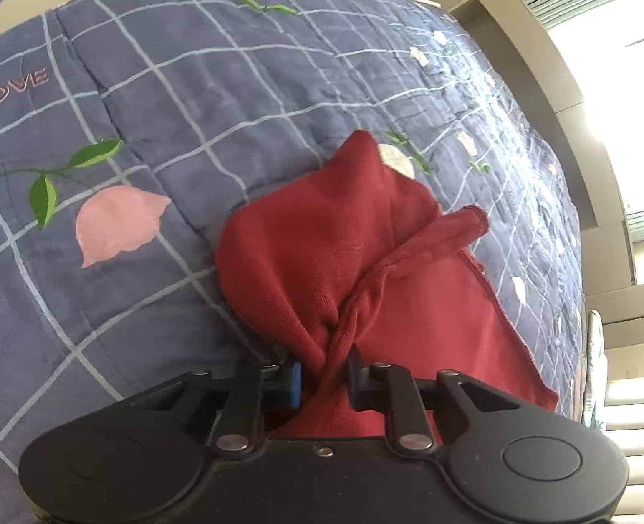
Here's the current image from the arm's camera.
### Along the viewing direction, how far away is the point at <435, 69>? Use cm. No need to be exact. Return JSON.
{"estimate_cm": 44}

### Tell me which of the point at <96, 178> and the point at <251, 432> is more distant from the lens. Return JSON.
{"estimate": "point at <96, 178>"}

### Which has the lower depth value, the point at <197, 155> or the point at <495, 262>? Return JSON.
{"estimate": "point at <197, 155>"}

### Estimate the camera's range to the point at <114, 421>. Use cm. No need to be exact. Return JSON.
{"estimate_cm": 6}

### Estimate how far from the lens the point at <187, 305> is. Use cm. No need to be exact. Return JSON.
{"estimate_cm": 14}

### Distance, the point at <495, 262> to the point at <435, 69>? Use cm. No need to be exact. Return JSON.
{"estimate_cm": 34}

